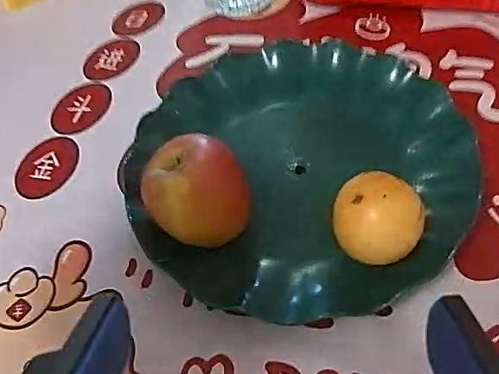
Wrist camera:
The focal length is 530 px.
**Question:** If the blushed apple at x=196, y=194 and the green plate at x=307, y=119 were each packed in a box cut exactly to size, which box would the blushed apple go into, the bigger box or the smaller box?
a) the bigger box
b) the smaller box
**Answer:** b

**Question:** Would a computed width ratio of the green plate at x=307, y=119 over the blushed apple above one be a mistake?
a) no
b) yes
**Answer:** a

